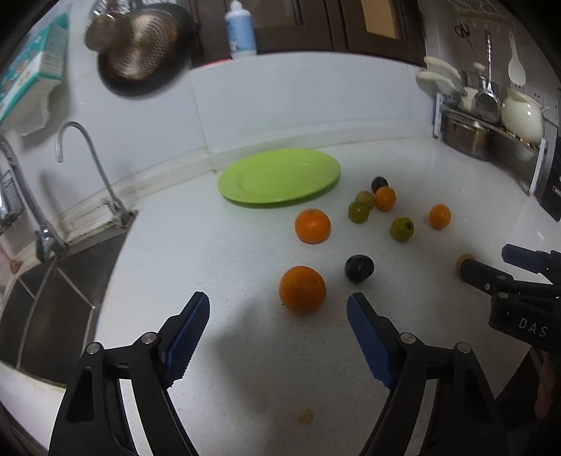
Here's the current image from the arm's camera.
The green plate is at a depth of 15.0 inches.
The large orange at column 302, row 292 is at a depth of 6.3 inches.
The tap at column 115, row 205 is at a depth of 14.0 inches.
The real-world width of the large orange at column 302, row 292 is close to 1.5 inches.
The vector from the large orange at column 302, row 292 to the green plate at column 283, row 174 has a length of 10.6 inches.
